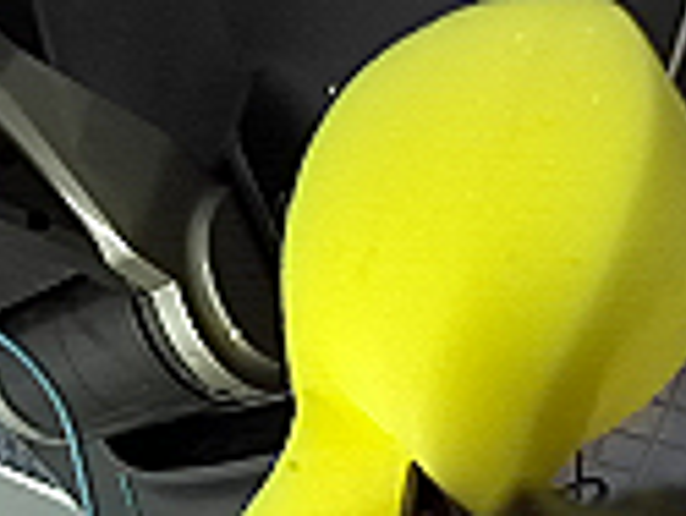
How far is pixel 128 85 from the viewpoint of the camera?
0.380m

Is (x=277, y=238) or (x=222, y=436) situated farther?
(x=222, y=436)

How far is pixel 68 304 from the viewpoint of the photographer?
0.249 metres

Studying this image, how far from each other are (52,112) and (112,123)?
1.00 inches

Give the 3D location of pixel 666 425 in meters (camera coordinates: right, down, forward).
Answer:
(0.387, 0.200, 0.543)

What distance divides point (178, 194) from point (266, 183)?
0.045 metres

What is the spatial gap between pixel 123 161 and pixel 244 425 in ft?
0.677

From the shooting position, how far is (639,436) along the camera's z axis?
0.557 meters

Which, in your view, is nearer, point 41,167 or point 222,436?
point 41,167

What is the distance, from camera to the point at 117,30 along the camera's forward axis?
37.8 cm

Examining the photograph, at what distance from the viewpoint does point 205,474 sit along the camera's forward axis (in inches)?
12.95

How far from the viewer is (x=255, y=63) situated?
0.292m

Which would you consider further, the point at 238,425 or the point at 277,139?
the point at 238,425

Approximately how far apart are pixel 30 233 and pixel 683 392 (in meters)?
0.635

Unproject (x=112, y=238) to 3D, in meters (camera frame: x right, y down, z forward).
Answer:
(-0.095, -0.008, 0.204)

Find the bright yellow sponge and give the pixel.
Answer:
(507,260)

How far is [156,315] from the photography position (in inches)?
8.87

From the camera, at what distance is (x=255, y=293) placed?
24.6 cm
